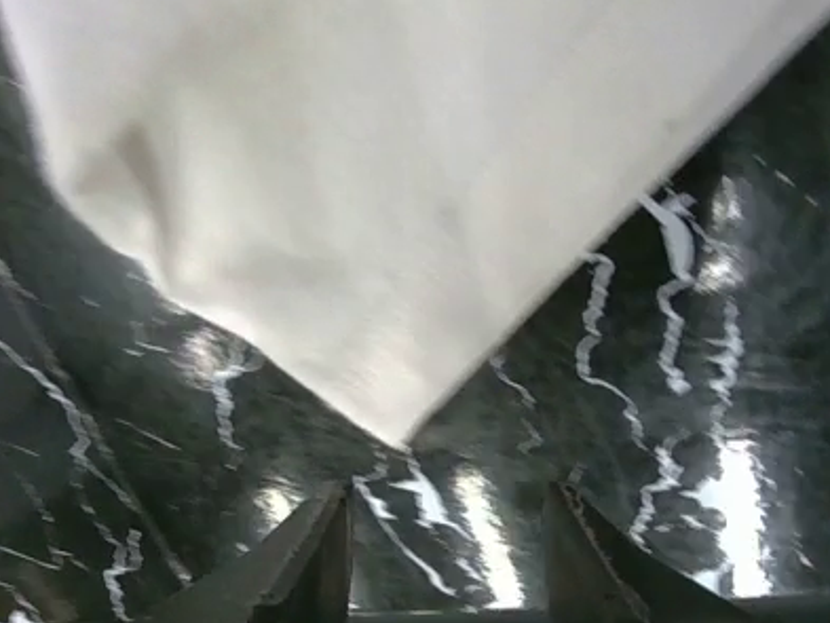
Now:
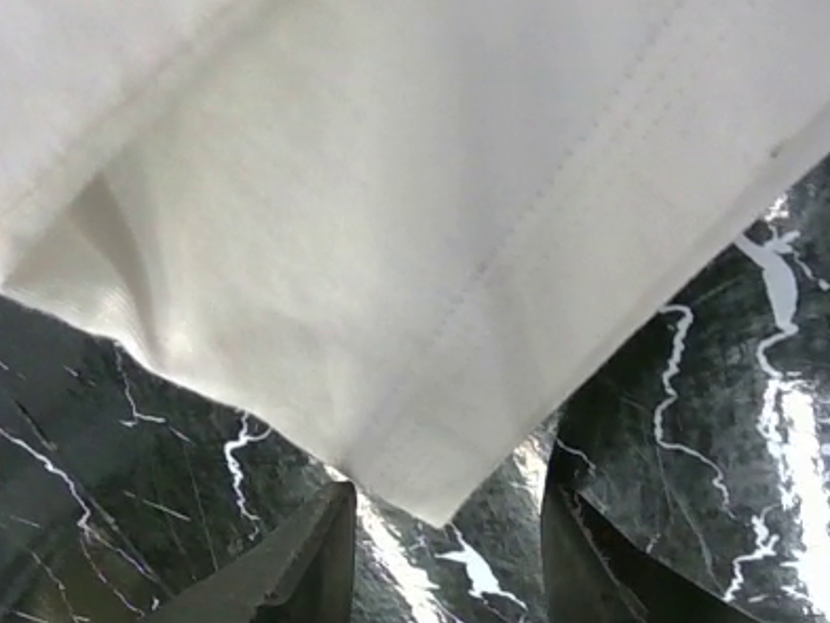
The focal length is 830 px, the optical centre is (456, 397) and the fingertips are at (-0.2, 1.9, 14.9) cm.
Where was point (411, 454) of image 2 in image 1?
[378, 381]
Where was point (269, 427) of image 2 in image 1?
[258, 358]
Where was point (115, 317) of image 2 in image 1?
[143, 242]
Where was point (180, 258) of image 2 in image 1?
[200, 196]
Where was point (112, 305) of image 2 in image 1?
[143, 230]
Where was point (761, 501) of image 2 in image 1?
[665, 433]
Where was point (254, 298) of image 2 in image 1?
[257, 234]
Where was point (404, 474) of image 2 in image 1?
[371, 399]
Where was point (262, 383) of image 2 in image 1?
[259, 312]
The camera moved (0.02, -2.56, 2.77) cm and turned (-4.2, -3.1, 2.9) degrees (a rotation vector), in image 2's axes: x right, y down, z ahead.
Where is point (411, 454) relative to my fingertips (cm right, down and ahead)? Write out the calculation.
Match in image 1: (378, 381)
Lens distortion: small
With the camera's turn undone = (378, 381) rotated by (4.2, 3.1, -2.9) degrees = (421, 323)
Shift in y = 323 - 454 = -131 px
Pixels from centre = 323 - 397 = -74 px
Depth = (focal length * move down - pixels from centre * move ahead) / shift = (830 * (-2.56) - (-74) * 2.77) / (-131) = (-2124.8 - (-204.98)) / (-131) = -1919.82 / (-131) = 14.7 cm
Right of the camera = (x - centre x) * depth / focal length = (411 - 456) * 14.7 / 830 = -0.8 cm
Down from the camera = (y - centre y) * depth / focal length = (454 - 397) * 14.7 / 830 = 1.0 cm
From the fingertips = (right, down, depth) - fingertips = (-0.8, 1.0, 14.7) - (-0.2, 1.9, 14.9) = (-0.6, -0.9, -0.2) cm
Between the fingers? maybe
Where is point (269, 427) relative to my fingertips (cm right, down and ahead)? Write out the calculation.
Match in image 1: (258, 358)
Lens distortion: small
With the camera's turn undone = (258, 358) rotated by (4.2, 3.1, -2.9) degrees = (301, 306)
Shift in y = 306 - 427 = -121 px
Pixels from centre = 306 - 397 = -91 px
Depth = (focal length * move down - pixels from centre * move ahead) / shift = (830 * (-2.56) - (-91) * 2.77) / (-121) = (-2124.8 - (-252.07)) / (-121) = -1872.73 / (-121) = 15.5 cm
Right of the camera = (x - centre x) * depth / focal length = (269 - 456) * 15.5 / 830 = -3.5 cm
Down from the camera = (y - centre y) * depth / focal length = (427 - 397) * 15.5 / 830 = 0.6 cm
From the fingertips = (right, down, depth) - fingertips = (-3.5, 0.6, 15.5) - (-0.2, 1.9, 14.9) = (-3.3, -1.3, 0.6) cm
Between the fingers? maybe
